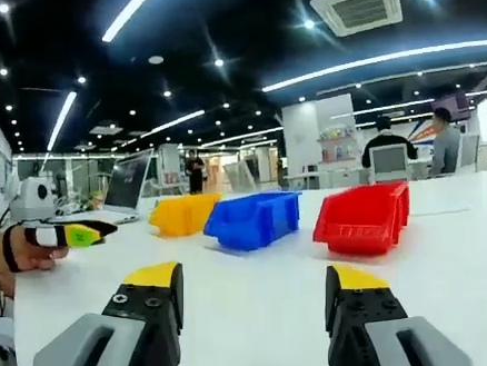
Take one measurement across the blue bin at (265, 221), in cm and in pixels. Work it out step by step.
True size ≈ 18.1 cm
Edges: (204, 232), (298, 212)
Size in pixels = √((298 − 204)² + (232 − 212)²) = 96 px
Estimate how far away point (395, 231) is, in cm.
24.5
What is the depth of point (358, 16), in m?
2.113
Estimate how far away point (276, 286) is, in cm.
23.3
